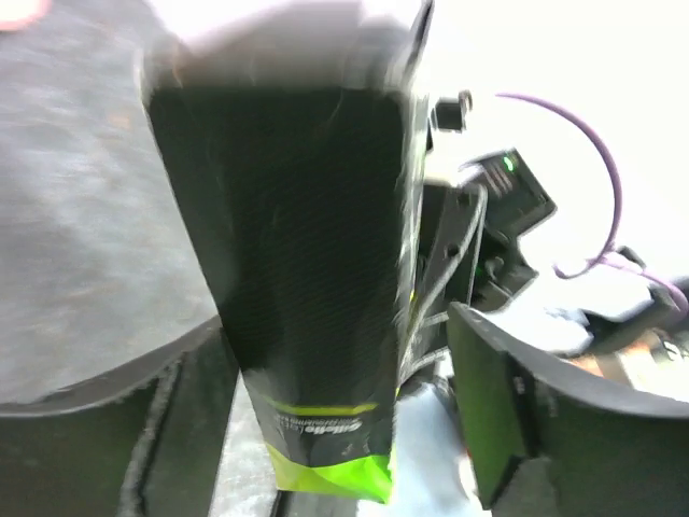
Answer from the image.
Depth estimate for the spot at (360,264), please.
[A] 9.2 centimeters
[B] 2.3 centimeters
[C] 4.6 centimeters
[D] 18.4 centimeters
[A]
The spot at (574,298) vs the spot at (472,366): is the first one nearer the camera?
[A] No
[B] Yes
[A]
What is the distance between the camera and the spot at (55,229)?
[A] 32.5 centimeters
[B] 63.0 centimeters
[A]
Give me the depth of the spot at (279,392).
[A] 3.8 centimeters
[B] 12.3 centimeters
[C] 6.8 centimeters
[B]
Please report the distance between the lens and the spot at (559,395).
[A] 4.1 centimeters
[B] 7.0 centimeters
[B]
